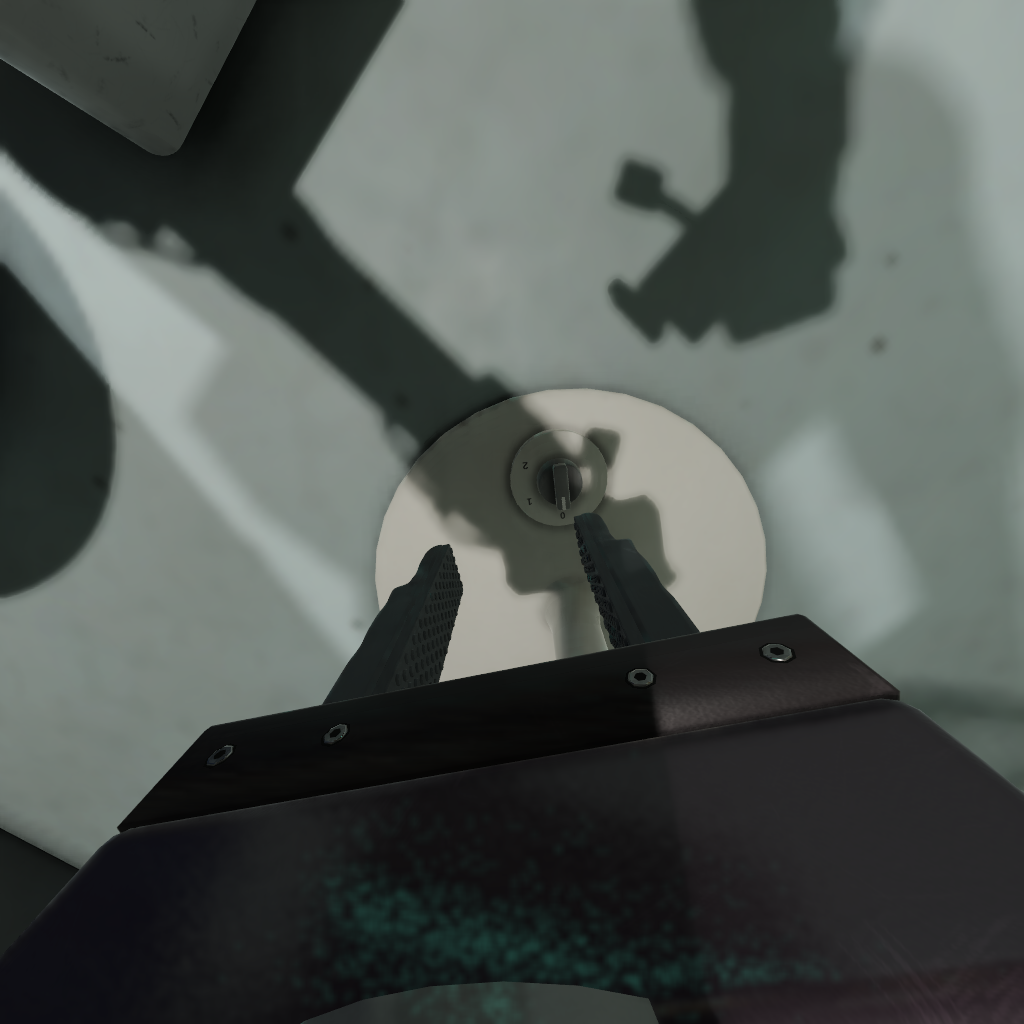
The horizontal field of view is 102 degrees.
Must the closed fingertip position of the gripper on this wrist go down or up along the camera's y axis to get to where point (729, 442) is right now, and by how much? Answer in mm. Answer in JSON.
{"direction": "up", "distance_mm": 73}

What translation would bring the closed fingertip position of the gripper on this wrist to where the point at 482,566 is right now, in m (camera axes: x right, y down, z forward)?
(-0.025, 0.024, 0.137)

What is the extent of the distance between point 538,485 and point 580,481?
2.9 centimetres

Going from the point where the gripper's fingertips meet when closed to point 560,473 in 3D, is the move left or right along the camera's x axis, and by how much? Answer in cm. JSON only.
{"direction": "right", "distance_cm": 2.9}

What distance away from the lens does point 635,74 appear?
0.26m

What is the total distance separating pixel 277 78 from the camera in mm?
261

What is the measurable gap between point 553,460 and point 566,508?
0.04m

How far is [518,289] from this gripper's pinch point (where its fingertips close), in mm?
208

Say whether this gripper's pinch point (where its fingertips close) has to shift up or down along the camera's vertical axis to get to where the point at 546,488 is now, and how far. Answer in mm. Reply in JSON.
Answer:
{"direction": "up", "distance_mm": 35}

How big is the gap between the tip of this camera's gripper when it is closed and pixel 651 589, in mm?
84

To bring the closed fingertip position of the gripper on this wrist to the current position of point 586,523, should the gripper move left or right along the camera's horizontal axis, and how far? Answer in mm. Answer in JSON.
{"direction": "right", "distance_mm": 28}

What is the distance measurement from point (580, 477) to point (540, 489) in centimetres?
2.8

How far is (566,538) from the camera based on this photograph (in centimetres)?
30.9

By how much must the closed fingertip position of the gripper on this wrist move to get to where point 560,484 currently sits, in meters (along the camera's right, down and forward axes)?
(0.029, -0.037, 0.084)

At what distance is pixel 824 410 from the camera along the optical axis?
31.1 centimetres

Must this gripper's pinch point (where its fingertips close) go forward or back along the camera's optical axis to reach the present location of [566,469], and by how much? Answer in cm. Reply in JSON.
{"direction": "forward", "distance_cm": 8.1}

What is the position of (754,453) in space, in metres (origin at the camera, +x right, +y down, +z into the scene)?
(0.190, -0.046, 0.322)

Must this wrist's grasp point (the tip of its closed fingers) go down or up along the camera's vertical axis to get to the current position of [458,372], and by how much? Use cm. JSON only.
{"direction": "up", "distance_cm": 12.4}

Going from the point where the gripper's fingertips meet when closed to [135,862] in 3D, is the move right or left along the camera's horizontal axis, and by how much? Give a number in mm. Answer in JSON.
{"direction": "left", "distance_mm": 51}

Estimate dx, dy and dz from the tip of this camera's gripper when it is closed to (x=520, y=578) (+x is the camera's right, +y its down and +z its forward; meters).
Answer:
(0.004, 0.033, 0.133)
